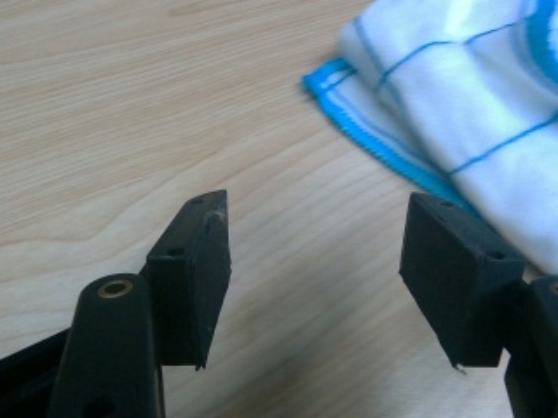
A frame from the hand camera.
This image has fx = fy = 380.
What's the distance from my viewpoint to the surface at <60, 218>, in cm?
approximately 13.5 centimeters

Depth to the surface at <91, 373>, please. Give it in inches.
approximately 2.0 inches

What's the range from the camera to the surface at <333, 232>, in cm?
approximately 13.6 centimeters

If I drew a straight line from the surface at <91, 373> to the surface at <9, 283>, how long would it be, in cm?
approximately 9.5 centimeters

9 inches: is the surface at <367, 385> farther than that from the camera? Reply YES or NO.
NO

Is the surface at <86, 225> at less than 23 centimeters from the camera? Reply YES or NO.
YES

